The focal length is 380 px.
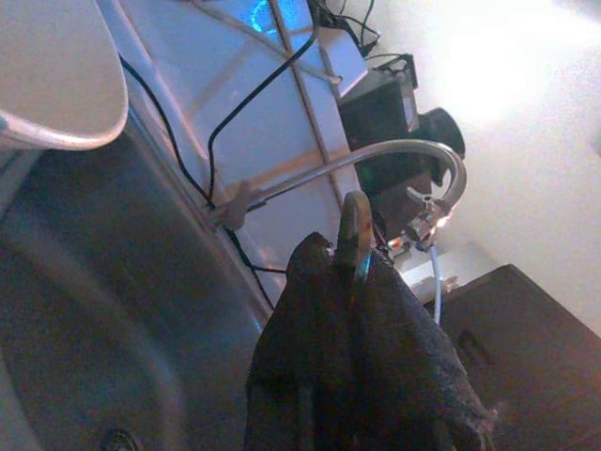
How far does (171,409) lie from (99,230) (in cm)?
28.2

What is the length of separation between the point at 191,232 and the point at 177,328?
0.518 ft

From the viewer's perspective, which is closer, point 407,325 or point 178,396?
point 407,325

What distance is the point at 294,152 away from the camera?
0.562 m

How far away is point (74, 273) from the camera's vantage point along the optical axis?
1.499 feet

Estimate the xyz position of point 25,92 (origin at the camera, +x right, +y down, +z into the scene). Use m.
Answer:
(-0.102, -0.051, 0.138)

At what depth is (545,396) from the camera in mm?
477

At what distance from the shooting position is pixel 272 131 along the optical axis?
540mm

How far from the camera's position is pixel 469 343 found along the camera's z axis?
1.825ft

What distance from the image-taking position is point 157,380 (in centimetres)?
56.1

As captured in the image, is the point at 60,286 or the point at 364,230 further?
the point at 60,286

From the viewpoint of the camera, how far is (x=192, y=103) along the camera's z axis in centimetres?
49.1

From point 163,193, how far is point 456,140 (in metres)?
0.535

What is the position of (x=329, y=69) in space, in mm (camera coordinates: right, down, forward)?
(32, -195, 459)

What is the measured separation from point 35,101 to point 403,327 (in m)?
0.150

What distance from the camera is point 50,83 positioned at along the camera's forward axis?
14.5 cm

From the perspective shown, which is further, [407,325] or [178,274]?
[178,274]
